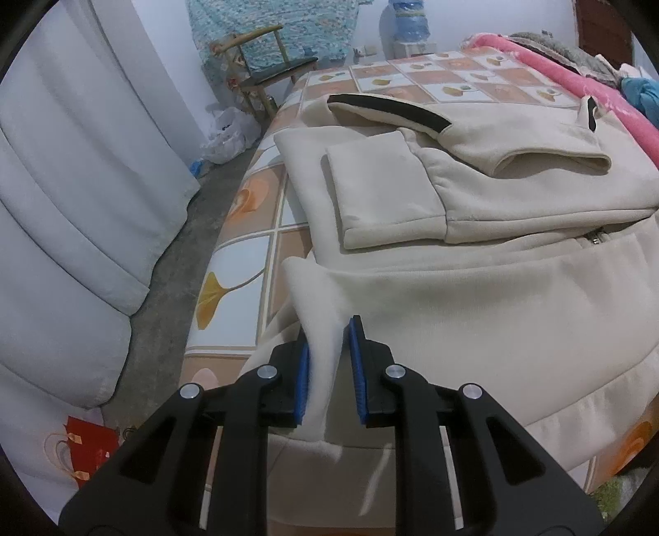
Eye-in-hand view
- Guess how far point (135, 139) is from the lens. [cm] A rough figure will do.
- 89 centimetres.
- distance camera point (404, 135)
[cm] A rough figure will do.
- 19 centimetres.
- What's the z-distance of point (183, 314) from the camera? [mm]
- 820 millimetres.
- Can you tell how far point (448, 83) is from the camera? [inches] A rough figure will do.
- 12 inches.
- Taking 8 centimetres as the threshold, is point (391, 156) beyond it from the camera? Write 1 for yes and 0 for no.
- 1
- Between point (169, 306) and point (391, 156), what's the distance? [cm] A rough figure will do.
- 100 centimetres.
